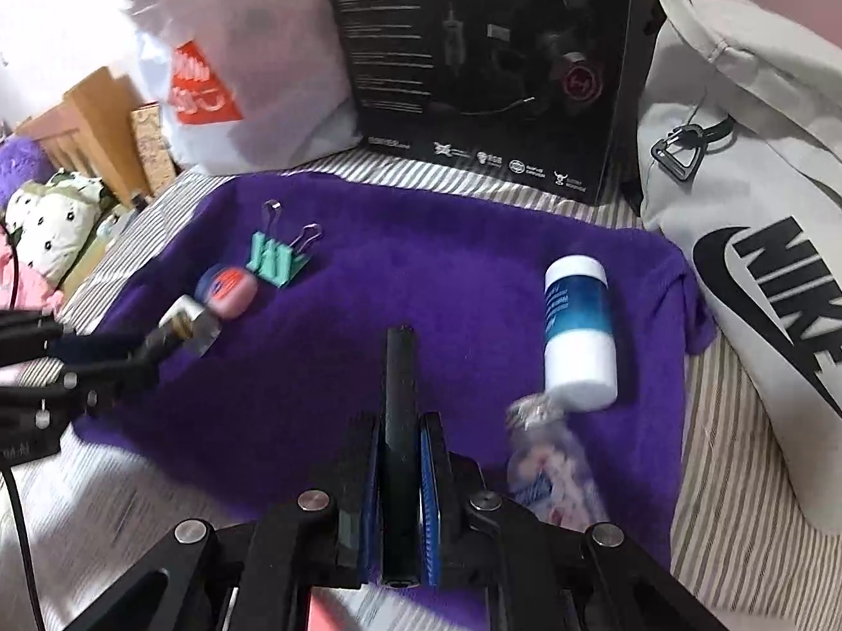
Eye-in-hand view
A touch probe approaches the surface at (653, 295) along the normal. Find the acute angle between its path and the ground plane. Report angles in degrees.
32
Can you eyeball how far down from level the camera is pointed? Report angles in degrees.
55
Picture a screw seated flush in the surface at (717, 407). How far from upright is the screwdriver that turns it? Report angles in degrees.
0
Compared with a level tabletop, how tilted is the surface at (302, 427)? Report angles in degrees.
1
